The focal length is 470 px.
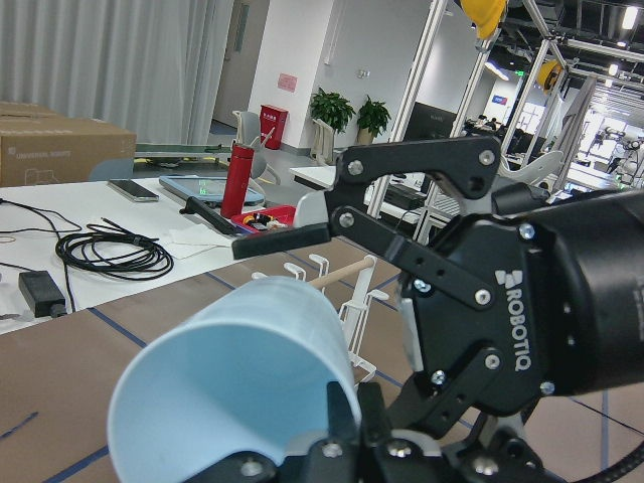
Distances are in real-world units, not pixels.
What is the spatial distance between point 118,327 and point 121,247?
42.6 centimetres

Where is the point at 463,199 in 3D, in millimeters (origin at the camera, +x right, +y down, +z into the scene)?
(53, -17, 178)

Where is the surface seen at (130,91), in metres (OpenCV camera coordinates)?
(-1.605, -1.261, 3.856)

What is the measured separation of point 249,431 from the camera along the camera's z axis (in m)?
0.185

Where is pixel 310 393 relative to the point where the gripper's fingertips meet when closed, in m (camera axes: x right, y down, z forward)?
(-0.018, 0.007, 0.039)

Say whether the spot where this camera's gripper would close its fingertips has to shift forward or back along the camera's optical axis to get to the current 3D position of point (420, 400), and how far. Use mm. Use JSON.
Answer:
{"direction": "forward", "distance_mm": 25}

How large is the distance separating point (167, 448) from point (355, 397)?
0.072m

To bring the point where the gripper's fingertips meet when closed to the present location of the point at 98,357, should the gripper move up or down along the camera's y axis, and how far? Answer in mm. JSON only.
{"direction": "down", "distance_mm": 89}

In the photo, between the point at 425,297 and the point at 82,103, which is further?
the point at 82,103

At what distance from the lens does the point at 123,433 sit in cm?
14.6

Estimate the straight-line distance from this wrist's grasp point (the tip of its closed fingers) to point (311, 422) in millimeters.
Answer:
34

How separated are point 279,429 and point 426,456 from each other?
89 mm

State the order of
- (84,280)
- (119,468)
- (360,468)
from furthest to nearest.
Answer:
1. (84,280)
2. (119,468)
3. (360,468)

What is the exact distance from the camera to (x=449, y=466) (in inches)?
4.49

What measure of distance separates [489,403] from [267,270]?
2.655 ft

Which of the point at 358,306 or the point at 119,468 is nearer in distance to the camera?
the point at 119,468

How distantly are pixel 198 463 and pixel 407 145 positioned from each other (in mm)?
136

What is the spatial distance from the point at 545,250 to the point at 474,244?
0.084ft

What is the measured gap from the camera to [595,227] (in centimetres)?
16.6

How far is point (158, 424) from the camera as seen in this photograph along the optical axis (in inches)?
6.30

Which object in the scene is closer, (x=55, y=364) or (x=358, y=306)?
(x=55, y=364)

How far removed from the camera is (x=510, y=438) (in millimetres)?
190

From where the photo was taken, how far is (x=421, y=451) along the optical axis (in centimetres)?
11.4

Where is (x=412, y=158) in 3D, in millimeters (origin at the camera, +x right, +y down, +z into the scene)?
(32, -31, 171)

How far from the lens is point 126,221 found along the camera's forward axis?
3.886ft

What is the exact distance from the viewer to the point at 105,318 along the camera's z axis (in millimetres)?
676

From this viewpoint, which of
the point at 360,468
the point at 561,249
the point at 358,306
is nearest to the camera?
the point at 360,468
